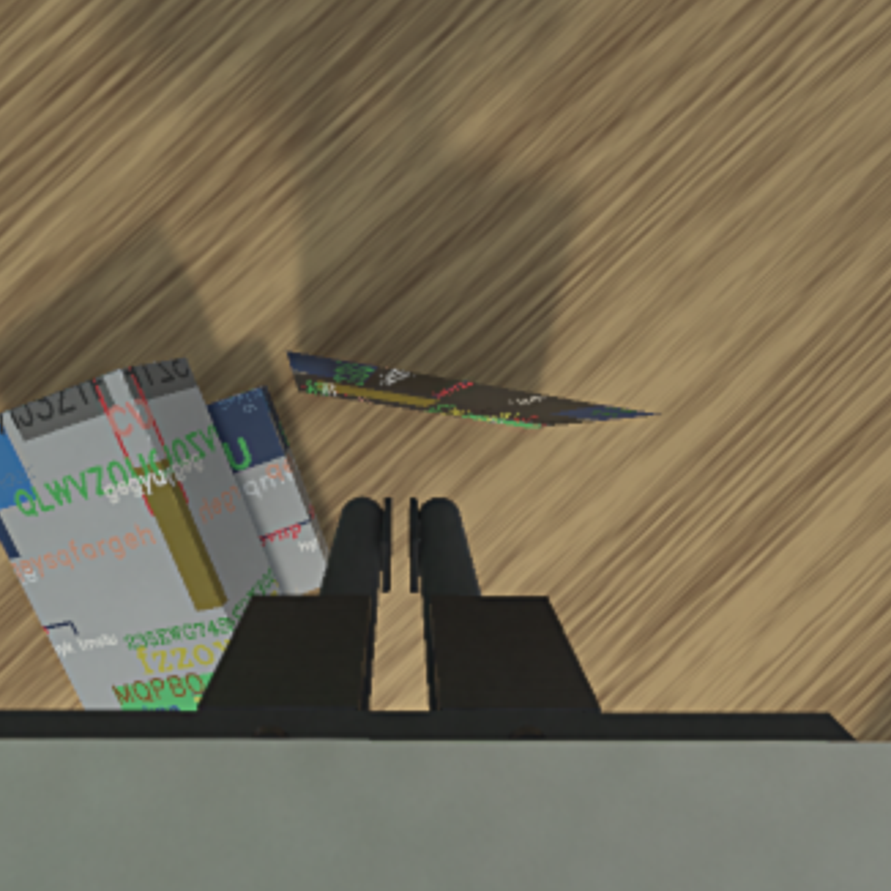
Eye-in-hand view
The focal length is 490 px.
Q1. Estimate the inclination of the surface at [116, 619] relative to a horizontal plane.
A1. 21 deg

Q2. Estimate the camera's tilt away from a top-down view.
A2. 17 deg

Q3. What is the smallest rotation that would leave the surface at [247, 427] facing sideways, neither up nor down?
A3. 90 deg

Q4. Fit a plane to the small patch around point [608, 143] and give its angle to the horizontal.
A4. 0 deg

